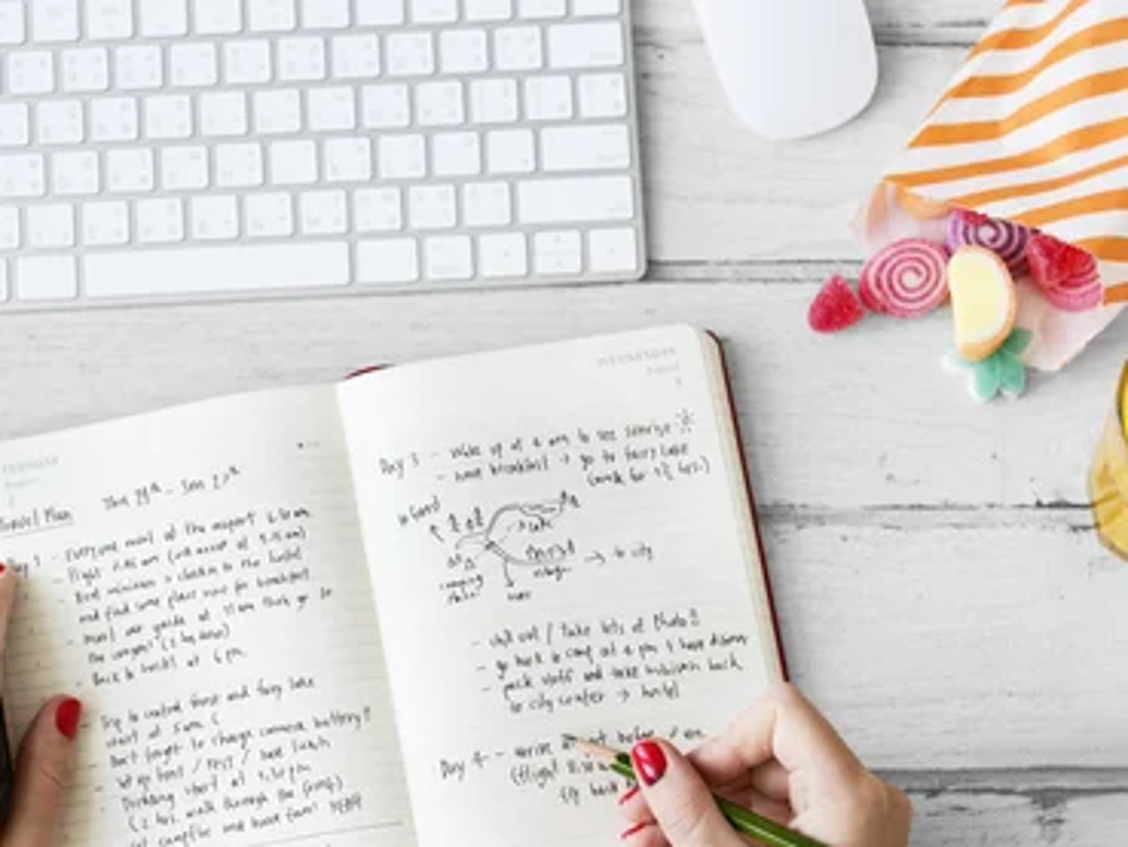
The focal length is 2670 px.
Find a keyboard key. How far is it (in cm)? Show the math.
Location: (218, 270)
Edge pixels: (87, 276), (346, 264)
Apparent span = √((346 - 87)² + (276 - 264)²) = 259 px
Actual span ≈ 9.2 cm
Distance = focal length · actual span / apparent span = 2670 · 9.2 / 259 = 94.8 cm
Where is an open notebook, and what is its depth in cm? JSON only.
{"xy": [371, 671], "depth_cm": 92.4}
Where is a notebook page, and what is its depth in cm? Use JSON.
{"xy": [206, 720], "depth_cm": 92.0}
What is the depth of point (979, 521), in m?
0.943
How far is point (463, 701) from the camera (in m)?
0.920
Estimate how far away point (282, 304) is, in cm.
94.6
